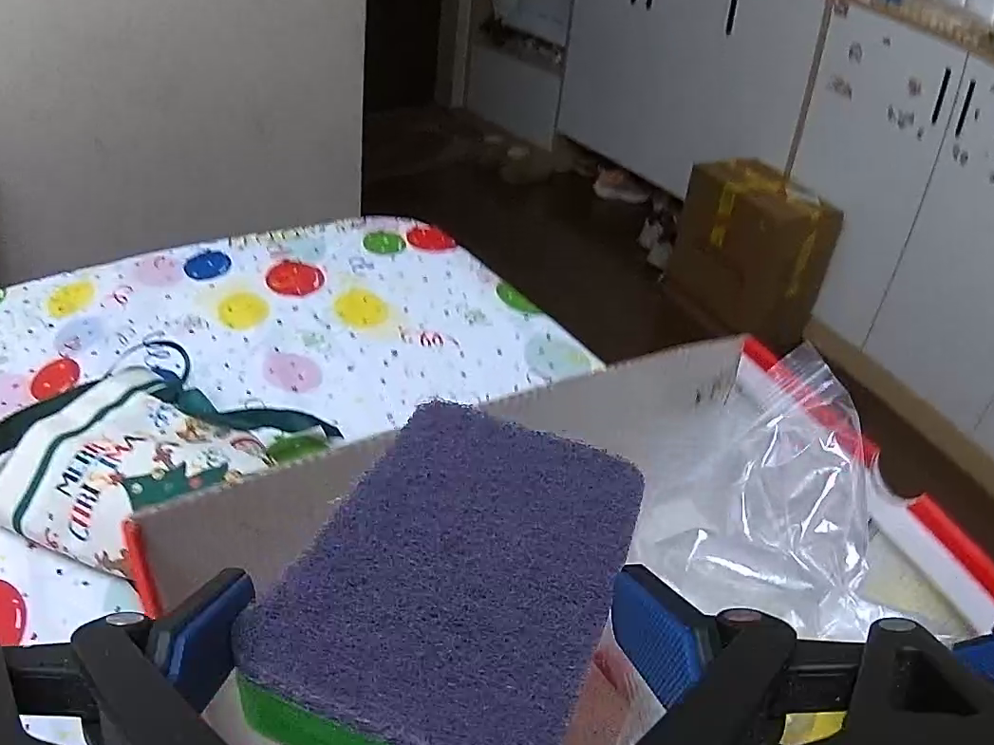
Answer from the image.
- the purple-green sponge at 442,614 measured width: 6.1 cm.
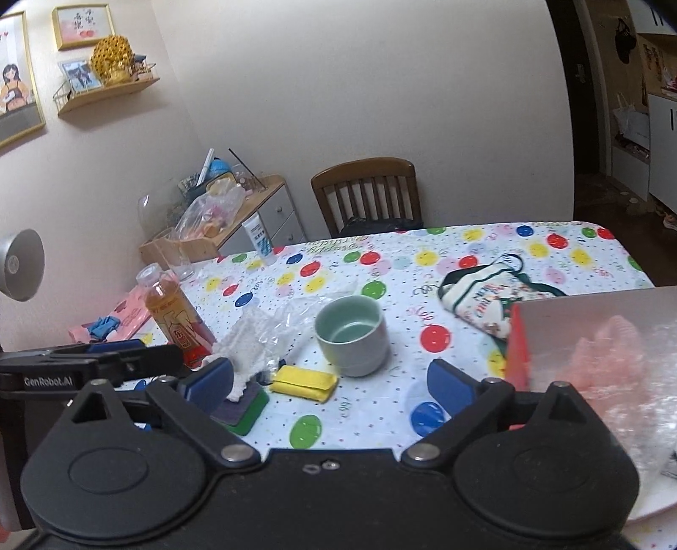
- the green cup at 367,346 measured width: 8.0 cm.
